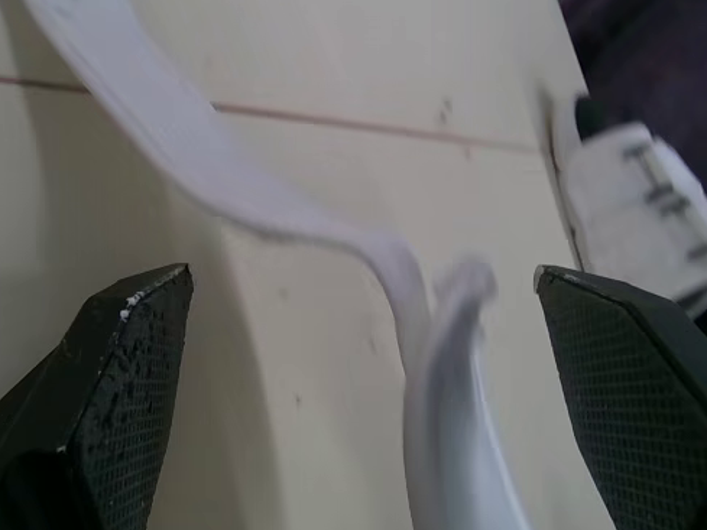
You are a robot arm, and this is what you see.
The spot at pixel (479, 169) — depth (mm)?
about 255 mm
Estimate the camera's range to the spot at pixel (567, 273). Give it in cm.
about 9.7 cm
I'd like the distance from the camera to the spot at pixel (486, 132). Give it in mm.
about 281 mm
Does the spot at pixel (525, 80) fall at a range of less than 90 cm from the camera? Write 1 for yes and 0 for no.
1
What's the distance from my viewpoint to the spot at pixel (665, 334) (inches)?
about 2.9 in
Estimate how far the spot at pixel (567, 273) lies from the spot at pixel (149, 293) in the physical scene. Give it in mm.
about 67 mm
